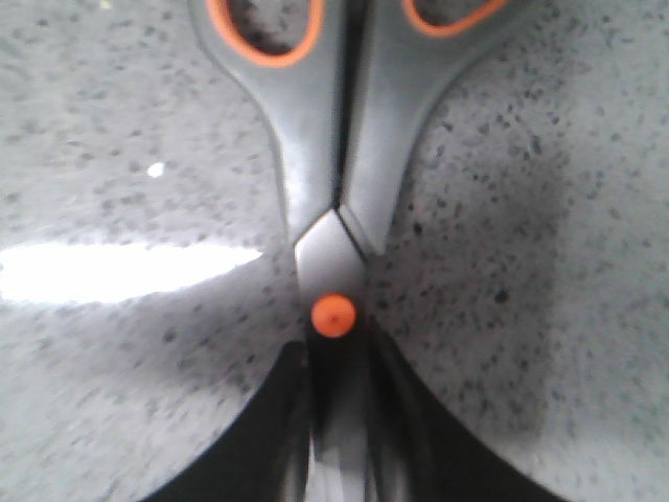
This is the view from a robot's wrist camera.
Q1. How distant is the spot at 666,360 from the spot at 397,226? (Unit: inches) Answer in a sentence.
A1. The distance of the spot at 397,226 from the spot at 666,360 is about 3.1 inches.

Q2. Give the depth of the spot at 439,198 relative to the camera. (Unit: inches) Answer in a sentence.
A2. The distance from the camera to the spot at 439,198 comes out to 4.9 inches.

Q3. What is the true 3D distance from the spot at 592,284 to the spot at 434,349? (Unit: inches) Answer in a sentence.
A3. The estimated distance from the spot at 434,349 to the spot at 592,284 is 1.7 inches.

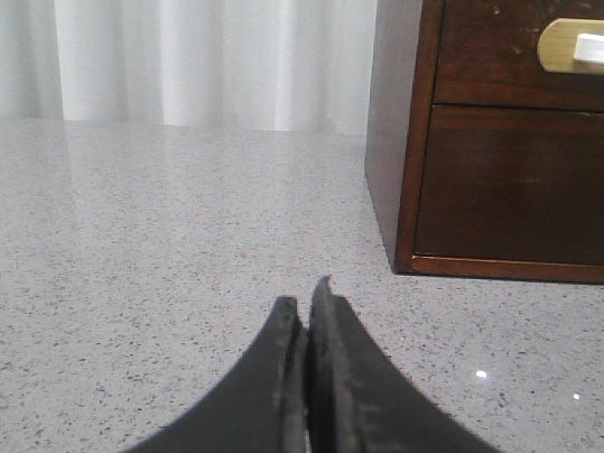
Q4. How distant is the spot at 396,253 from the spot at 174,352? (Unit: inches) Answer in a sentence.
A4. The distance of the spot at 174,352 from the spot at 396,253 is about 6.3 inches.

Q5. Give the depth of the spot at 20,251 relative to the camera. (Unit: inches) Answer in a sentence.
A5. The distance from the camera to the spot at 20,251 comes out to 15.4 inches.

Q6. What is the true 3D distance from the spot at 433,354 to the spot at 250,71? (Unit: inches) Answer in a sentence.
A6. The estimated distance from the spot at 250,71 to the spot at 433,354 is 22.4 inches.

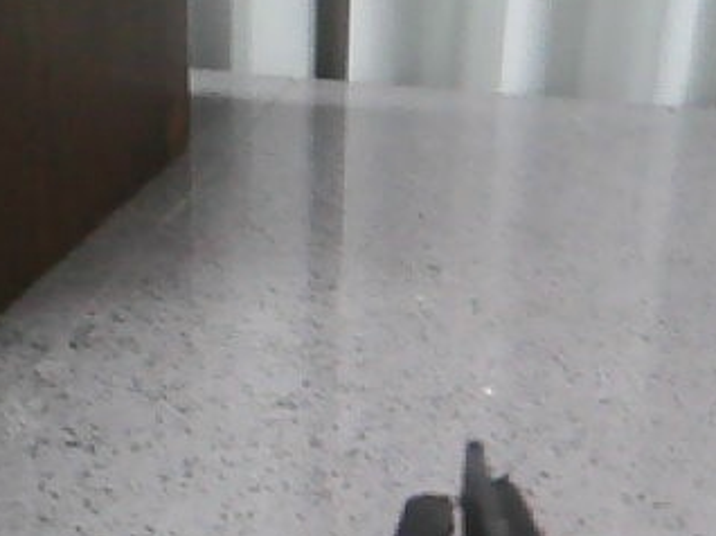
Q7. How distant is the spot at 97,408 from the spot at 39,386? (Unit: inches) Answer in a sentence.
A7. The distance of the spot at 39,386 from the spot at 97,408 is about 1.0 inches.

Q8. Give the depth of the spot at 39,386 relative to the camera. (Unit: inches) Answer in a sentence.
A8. The distance from the camera to the spot at 39,386 comes out to 14.2 inches.

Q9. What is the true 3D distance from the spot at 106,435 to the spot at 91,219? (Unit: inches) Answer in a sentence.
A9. The estimated distance from the spot at 91,219 to the spot at 106,435 is 6.6 inches.

